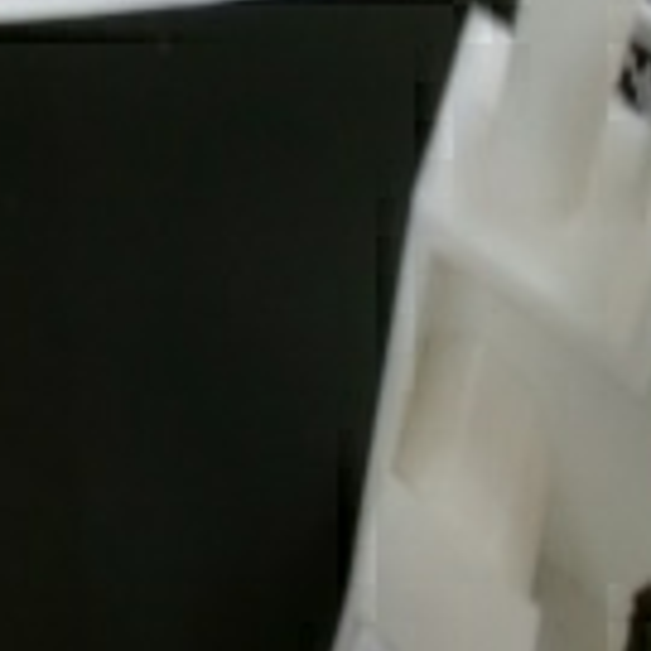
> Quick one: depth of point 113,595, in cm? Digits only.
15.8
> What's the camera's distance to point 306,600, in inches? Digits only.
6.5
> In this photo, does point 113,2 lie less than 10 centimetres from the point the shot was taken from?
no
